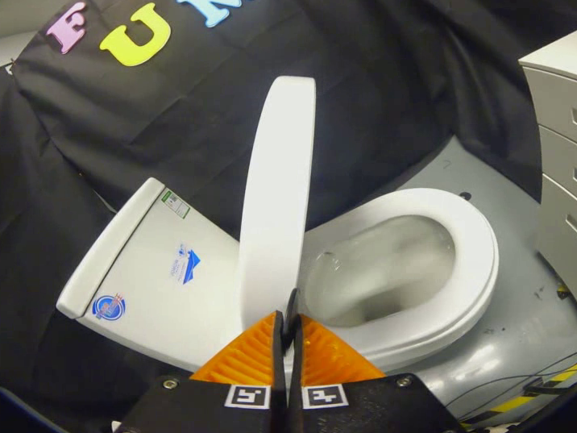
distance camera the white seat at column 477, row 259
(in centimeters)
28.1 centimeters.

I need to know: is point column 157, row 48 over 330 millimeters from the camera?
Yes.

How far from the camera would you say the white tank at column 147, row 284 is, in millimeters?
392 millimeters.

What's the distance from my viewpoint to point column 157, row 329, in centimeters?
36.0 centimeters.

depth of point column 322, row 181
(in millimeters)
1198 millimeters.

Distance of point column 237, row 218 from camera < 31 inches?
No.

